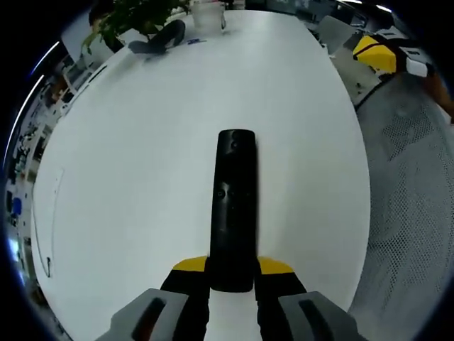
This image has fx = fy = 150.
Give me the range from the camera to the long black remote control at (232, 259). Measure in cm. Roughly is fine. 10
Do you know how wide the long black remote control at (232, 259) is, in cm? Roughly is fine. 4
